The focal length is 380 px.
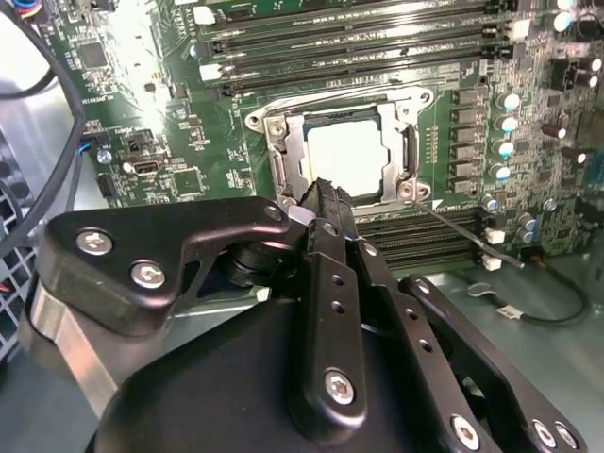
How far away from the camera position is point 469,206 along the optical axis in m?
0.234

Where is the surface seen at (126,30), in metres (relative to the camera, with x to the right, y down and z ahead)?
(-0.085, -0.096, 0.183)

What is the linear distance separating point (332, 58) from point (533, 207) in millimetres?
158

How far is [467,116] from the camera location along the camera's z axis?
20.1cm

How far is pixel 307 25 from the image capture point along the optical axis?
182 mm

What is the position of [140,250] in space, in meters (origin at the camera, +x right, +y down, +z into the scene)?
(-0.031, 0.005, 0.073)

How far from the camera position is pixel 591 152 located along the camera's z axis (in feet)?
0.722

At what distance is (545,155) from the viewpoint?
0.220m

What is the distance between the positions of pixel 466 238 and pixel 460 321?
0.149 meters

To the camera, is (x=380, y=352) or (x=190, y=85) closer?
(x=380, y=352)

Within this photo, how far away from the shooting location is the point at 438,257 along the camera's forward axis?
249mm

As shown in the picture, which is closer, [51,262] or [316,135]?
[51,262]

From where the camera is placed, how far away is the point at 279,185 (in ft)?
0.710

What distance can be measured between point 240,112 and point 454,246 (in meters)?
0.159

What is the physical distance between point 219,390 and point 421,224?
0.199 meters

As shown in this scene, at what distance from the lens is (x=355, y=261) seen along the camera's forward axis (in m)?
0.119
